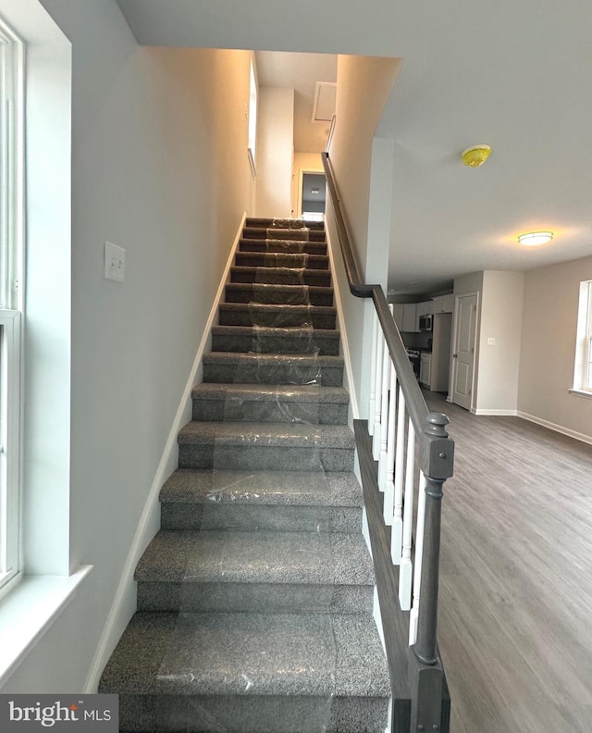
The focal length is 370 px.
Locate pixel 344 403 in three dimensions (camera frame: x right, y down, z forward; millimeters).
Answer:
(276, 213, 2121)

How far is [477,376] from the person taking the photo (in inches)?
244

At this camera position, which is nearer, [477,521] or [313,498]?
[313,498]

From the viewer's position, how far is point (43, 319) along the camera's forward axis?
0.97m

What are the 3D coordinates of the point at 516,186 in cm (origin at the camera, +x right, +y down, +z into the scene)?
(154, -126, 261)

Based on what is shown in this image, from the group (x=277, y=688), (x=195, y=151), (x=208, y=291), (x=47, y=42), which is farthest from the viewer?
(x=208, y=291)

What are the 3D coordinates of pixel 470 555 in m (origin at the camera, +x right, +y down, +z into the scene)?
(1.06, 1.15, 2.27)

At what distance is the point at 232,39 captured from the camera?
1.31 meters

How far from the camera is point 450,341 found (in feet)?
26.6

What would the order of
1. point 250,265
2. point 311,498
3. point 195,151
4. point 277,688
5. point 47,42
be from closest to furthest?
point 47,42, point 277,688, point 311,498, point 195,151, point 250,265

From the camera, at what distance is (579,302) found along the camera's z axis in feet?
16.0

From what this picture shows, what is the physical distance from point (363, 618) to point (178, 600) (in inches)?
27.8

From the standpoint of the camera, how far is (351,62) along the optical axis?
2562 millimetres

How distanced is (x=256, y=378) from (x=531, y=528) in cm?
218

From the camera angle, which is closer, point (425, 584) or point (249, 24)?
point (425, 584)

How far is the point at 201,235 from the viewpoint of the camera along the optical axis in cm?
237

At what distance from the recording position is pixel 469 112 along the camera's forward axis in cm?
171

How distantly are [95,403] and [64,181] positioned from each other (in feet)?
2.01

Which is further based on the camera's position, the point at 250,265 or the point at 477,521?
the point at 250,265

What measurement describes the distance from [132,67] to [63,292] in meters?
0.91

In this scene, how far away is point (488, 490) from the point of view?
3.19 metres

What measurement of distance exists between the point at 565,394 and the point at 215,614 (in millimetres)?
5482

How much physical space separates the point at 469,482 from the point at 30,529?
131 inches
